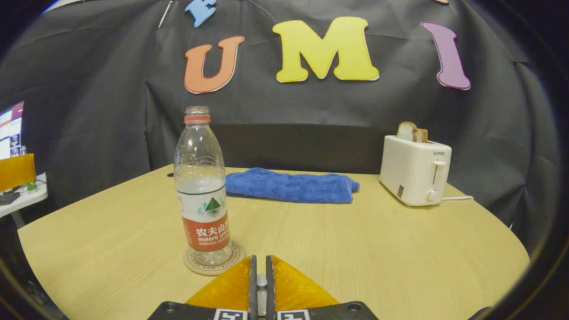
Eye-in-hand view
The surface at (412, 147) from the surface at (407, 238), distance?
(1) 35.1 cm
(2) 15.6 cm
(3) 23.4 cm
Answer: (3)
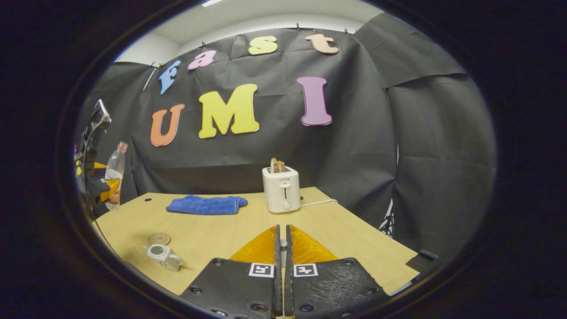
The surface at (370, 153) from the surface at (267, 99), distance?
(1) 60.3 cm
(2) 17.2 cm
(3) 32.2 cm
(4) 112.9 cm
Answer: (1)
